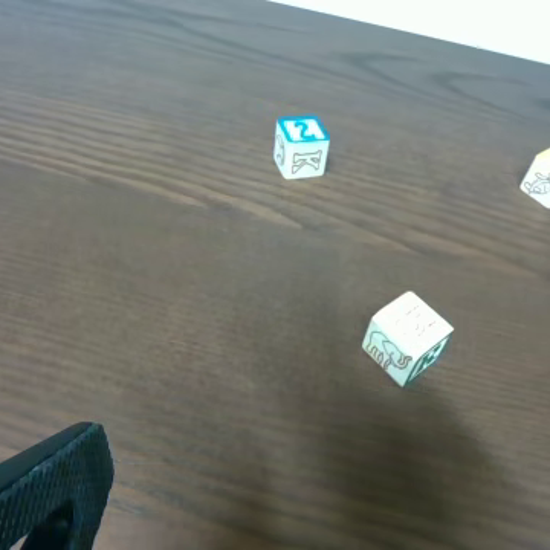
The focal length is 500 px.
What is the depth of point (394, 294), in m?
0.291
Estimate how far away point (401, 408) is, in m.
0.243
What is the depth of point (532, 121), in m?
0.456
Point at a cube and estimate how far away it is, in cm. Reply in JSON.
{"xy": [407, 338], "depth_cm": 23.4}
